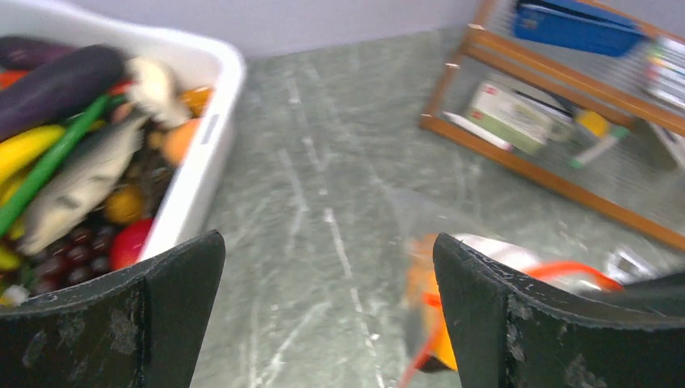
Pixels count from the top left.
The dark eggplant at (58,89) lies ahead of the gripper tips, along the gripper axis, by 22.9cm.
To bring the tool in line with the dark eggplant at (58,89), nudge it left.
